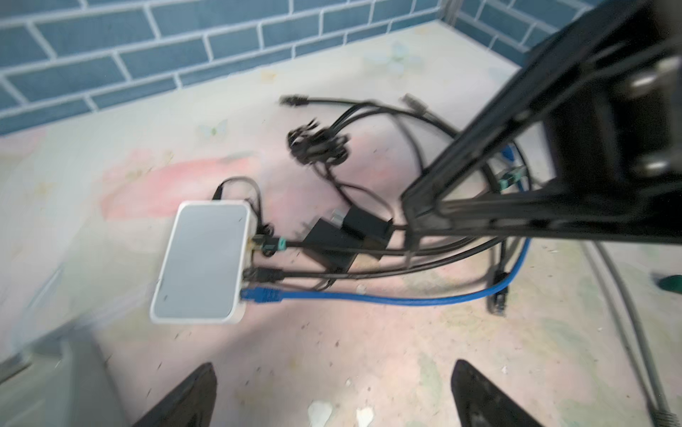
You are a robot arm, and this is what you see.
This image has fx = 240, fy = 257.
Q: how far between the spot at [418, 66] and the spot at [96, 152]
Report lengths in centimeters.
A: 53.4 centimeters
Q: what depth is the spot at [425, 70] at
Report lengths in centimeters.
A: 45.4 centimeters
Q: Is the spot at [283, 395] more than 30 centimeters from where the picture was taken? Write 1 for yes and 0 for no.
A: 0
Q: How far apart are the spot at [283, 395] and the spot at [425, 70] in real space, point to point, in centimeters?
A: 53.2 centimeters
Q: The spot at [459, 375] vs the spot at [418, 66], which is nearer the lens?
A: the spot at [459, 375]
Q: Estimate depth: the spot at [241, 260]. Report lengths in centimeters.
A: 20.9 centimeters
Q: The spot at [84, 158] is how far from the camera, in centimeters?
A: 29.9 centimeters
